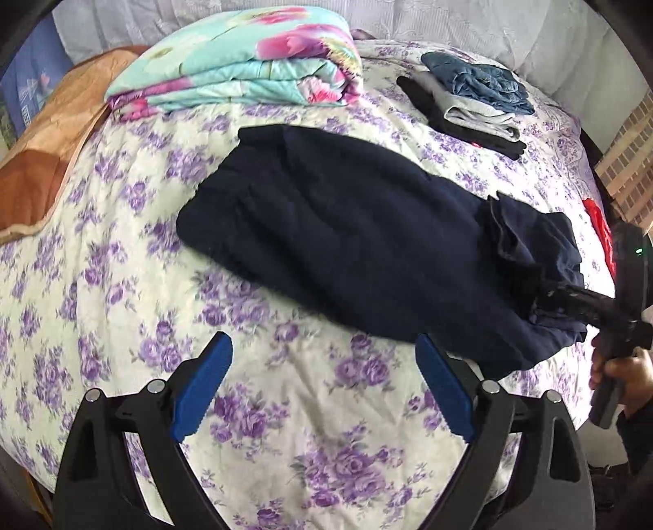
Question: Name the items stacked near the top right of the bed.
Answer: A stack of folded clothes

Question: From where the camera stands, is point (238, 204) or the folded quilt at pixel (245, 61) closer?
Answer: Point (238, 204).

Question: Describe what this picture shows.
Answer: A dark navy garment lies partly folded on a bed with a purple floral sheet, with a colorful folded blanket and a stack of folded clothes behind it, while gripper jaws with blue pads reach in from below and a hand holds another black device at the right.

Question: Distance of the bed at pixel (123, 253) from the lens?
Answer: 18 cm.

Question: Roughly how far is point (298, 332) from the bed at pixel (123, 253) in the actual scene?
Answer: 18 cm.

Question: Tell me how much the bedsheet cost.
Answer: The photo can't show what the bedsheet cost.

